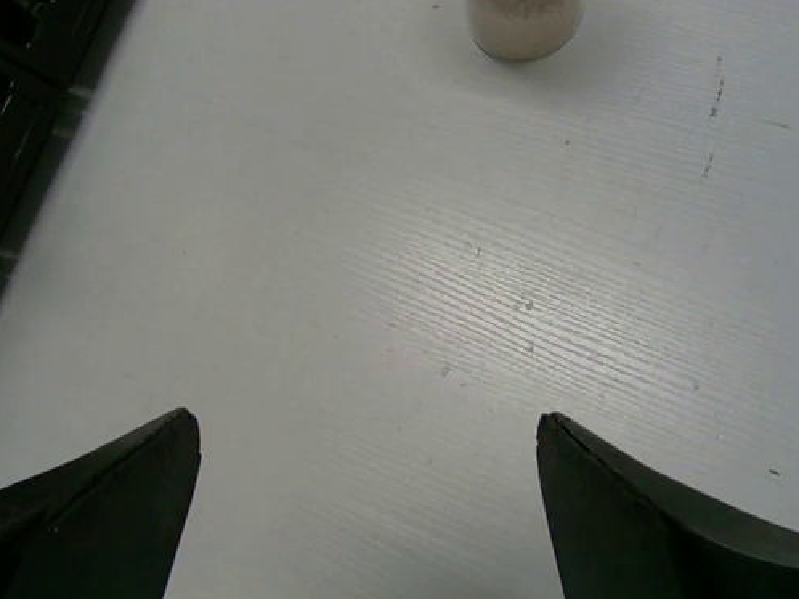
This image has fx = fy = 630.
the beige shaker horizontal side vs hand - right
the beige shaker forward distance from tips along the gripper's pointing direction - 24.5 centimeters
